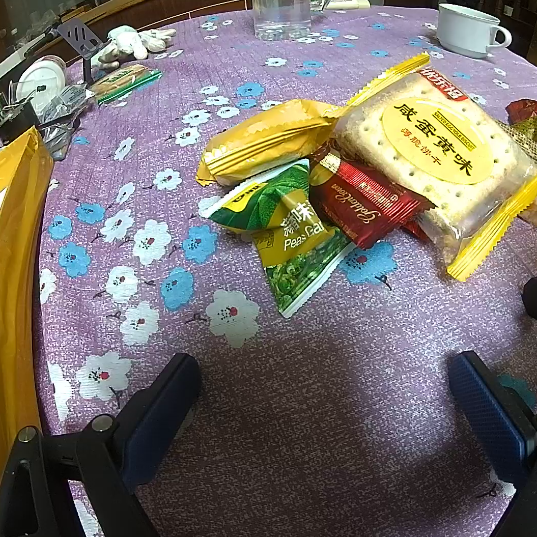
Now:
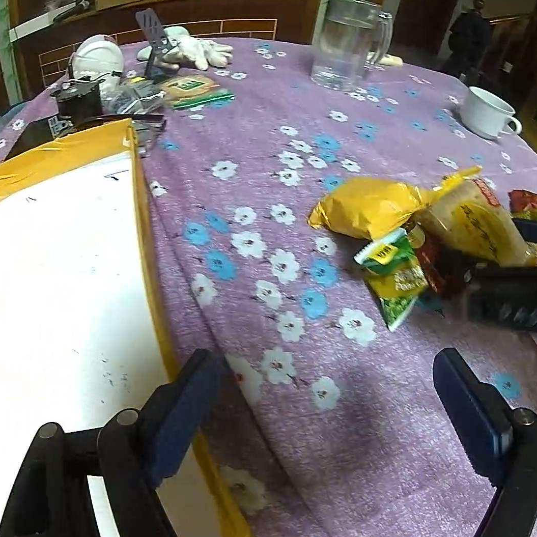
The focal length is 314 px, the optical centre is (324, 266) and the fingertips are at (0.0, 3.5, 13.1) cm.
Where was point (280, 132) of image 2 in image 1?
[198, 93]
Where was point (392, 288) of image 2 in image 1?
[280, 249]
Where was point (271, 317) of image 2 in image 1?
[114, 316]
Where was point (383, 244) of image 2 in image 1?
[254, 184]
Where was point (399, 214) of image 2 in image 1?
[285, 135]
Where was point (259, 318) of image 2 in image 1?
[98, 319]
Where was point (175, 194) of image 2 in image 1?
[60, 189]
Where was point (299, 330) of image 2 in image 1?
[152, 326]
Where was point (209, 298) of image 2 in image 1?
[47, 294]
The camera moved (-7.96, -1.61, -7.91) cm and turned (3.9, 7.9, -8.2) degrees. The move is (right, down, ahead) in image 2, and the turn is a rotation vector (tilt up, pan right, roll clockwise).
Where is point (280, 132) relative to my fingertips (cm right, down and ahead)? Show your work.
In image 1: (198, 93)
Lens distortion: too large to triangulate
Depth ≈ 31.5 cm
Right of the camera ≈ -4.7 cm
Down from the camera ≈ -14.5 cm
Offset = (right, down, depth) − fingertips = (-4.7, -14.5, 31.5) − (0.0, 3.5, 13.1) = (-4.7, -18.0, 18.4) cm
Is that point where the fingertips would close? no
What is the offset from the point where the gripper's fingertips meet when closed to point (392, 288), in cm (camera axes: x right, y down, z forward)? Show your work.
In image 1: (280, 249)
Lens distortion: small
Without the rotation = (280, 249) rotated by (-3.9, -7.9, 8.2) degrees = (236, 261)
Disparity in x = 236 − 392 = -156 px
Pixels from centre = 236 − 324 = -88 px
Depth = (focal length × move right − pixels from centre × move ahead) / disparity = (314 × (-7.96) − (-88) × (-7.91)) / (-156) = (-2499.44 − 696.08) / (-156) = -3195.52 / (-156) = 20.5 cm
Right of the camera = (x − centre x) × depth / focal length = (392 − 324) × 20.5 / 314 = 4.4 cm
Down from the camera = (y − centre y) × depth / focal length = (288 − 266) × 20.5 / 314 = 1.4 cm
Offset = (right, down, depth) − fingertips = (4.4, 1.4, 20.5) − (0.0, 3.5, 13.1) = (4.4, -2.1, 7.4) cm
Is that point where the fingertips would close? no
